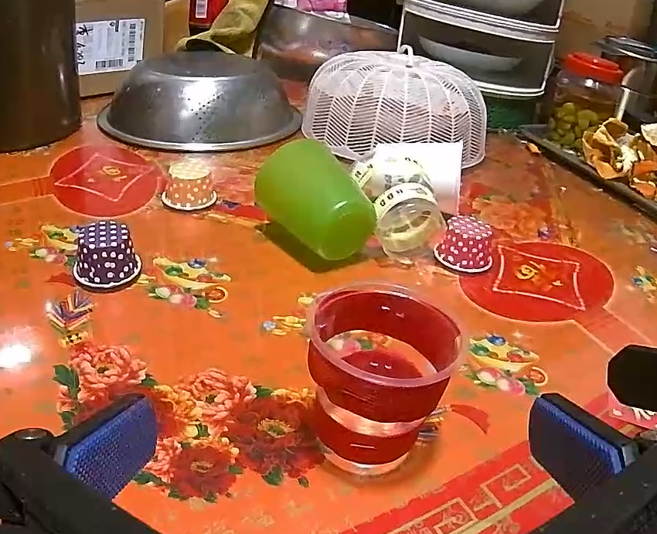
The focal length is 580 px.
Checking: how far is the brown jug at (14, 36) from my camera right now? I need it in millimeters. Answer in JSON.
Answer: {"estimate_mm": 506}
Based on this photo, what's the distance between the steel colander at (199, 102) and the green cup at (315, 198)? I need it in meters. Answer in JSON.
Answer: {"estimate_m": 0.262}
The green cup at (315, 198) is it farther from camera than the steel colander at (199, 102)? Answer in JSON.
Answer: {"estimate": false}
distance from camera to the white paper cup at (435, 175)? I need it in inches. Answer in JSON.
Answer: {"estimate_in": 18.7}
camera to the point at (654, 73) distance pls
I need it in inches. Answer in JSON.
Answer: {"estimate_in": 27.0}
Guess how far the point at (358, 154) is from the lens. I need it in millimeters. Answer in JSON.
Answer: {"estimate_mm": 600}
